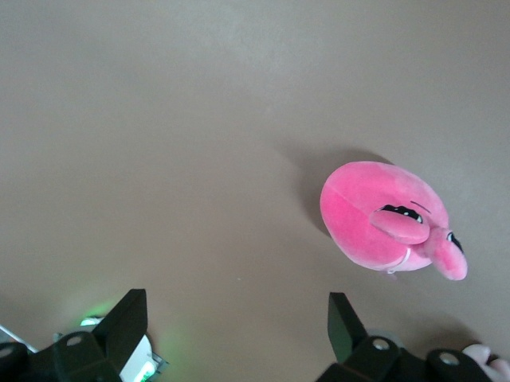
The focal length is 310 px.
1. Determine whether the pink toy at (385,216) is wider than 10 centimeters. True or false?
true
2. please estimate depth for the pink toy at (385,216)
[centimeters]
34.6 centimeters
